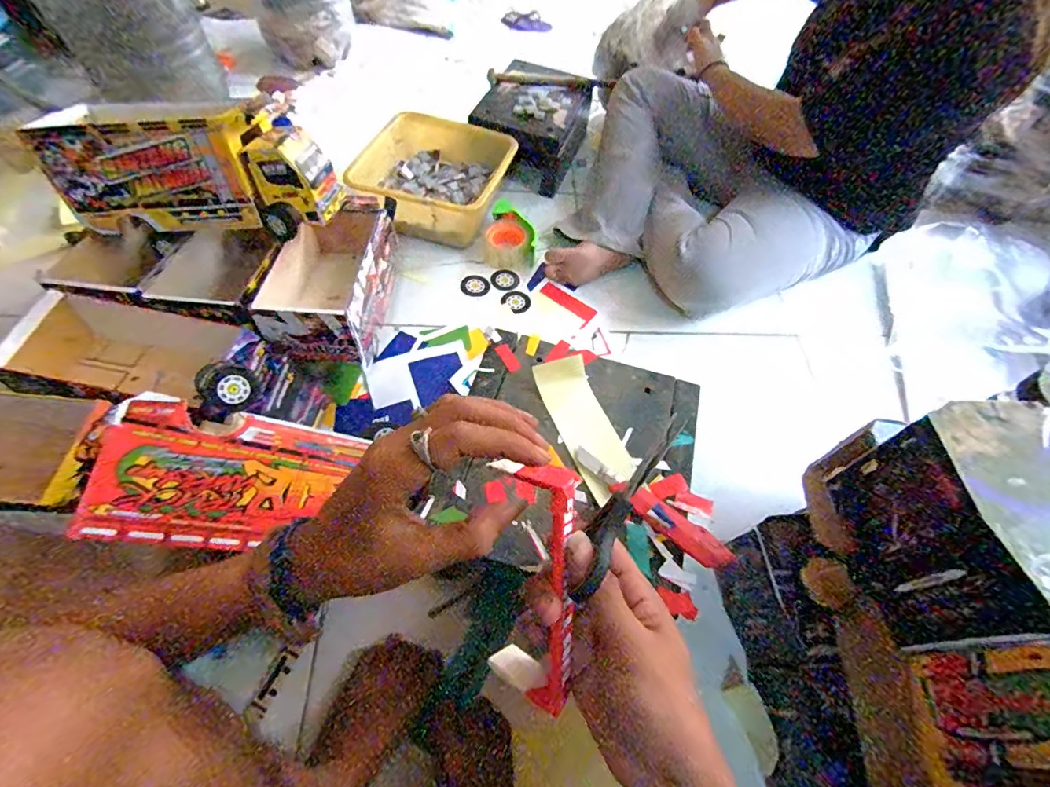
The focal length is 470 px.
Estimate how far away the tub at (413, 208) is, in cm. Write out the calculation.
Edge pixels: (346, 169), (481, 230)
True span parallel to the image plane ≈ 31.1 cm
Span in the image = √((481 − 346)² + (230 − 169)²) = 148 px
Depth = focal length × true span ÷ span in the image = 470 × 31.1 ÷ 148 = 98.8 cm
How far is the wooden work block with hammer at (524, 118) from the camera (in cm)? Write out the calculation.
Edge pixels: (590, 89), (537, 192)
True span parallel to the image plane ≈ 26.6 cm
Span in the image = √((590 − 537)² + (192 − 89)²) = 116 px
Depth = focal length × true span ÷ span in the image = 470 × 26.6 ÷ 116 = 107.8 cm
